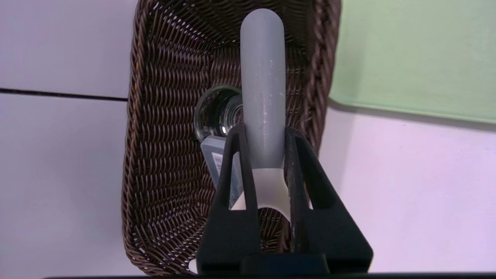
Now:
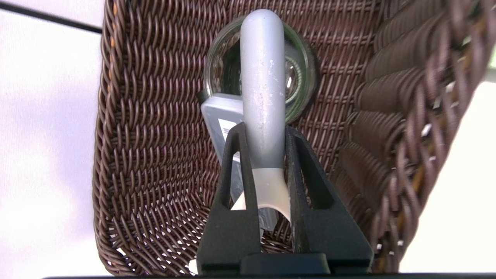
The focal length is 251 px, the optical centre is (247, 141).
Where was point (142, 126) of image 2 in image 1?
[154, 159]
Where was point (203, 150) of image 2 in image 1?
[198, 173]
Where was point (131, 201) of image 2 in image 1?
[148, 213]
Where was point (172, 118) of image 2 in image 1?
[174, 151]
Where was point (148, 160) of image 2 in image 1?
[159, 183]
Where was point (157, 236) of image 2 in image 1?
[167, 239]
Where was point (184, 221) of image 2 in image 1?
[187, 228]
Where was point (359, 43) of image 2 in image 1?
[294, 94]
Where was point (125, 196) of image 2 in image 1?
[143, 209]
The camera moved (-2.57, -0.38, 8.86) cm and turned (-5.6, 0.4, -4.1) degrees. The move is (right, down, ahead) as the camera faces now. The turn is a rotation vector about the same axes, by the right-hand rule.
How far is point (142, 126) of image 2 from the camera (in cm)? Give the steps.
Match in image 1: (154, 159)
Lens distortion: small
With the camera's turn undone = (154, 159) rotated by (5.6, -0.4, 4.1) degrees = (152, 128)
Shift in x = 152 - 142 = 10 px
Pixels from centre = 152 - 247 = -95 px
Depth = (focal length * move right - pixels from centre * move ahead) / shift = (251 * (-2.57) - (-95) * 8.86) / 10 = (-645.07 - (-841.7)) / 10 = 196.63 / 10 = 19.7 cm
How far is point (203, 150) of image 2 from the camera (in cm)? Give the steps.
Match in image 1: (198, 173)
Lens distortion: small
With the camera's turn undone = (198, 173) rotated by (5.6, -0.4, 4.1) degrees = (195, 145)
Shift in x = 195 - 203 = -8 px, too small to triangulate
Depth: about 25.3 cm
